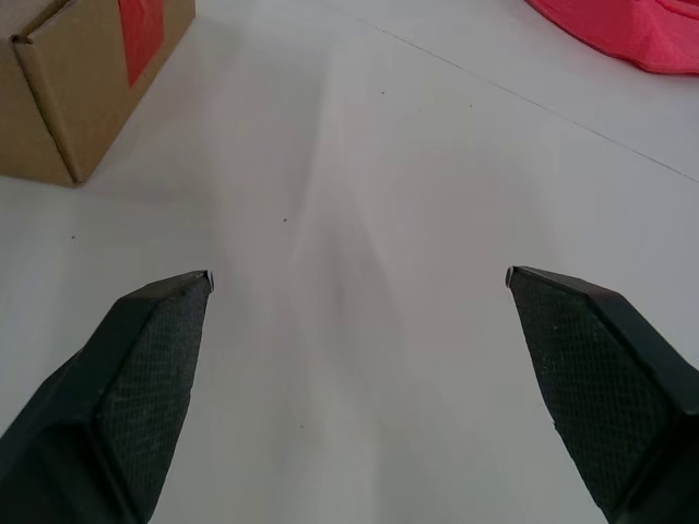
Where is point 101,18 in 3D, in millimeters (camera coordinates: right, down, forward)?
(-83, -83, 147)

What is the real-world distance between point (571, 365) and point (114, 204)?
16.0cm

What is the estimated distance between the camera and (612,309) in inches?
2.81

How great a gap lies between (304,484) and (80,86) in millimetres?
144

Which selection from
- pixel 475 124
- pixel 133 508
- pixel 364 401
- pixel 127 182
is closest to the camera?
pixel 133 508

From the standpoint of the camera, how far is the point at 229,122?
206mm

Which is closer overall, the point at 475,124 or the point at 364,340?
the point at 364,340

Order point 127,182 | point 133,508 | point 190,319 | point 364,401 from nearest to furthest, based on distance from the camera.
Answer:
point 133,508 < point 190,319 < point 364,401 < point 127,182

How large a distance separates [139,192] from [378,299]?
0.103 metres

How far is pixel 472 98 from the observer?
10.44 inches

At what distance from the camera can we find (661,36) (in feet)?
1.005

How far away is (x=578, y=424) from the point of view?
0.075m

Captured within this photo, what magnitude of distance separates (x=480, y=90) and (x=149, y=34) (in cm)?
19.4

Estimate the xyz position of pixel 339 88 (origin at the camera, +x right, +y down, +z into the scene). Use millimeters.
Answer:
(-2, -97, 243)

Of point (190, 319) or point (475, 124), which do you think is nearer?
point (190, 319)

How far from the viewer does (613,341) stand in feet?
0.219

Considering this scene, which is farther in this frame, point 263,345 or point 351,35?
point 351,35

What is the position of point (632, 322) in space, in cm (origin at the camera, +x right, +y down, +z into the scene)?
(4.7, 1.0, 6.9)

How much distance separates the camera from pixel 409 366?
14.3cm

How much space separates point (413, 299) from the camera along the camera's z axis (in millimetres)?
161

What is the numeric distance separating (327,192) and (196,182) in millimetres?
55

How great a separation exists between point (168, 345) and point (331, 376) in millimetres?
69

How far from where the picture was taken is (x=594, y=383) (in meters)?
0.071
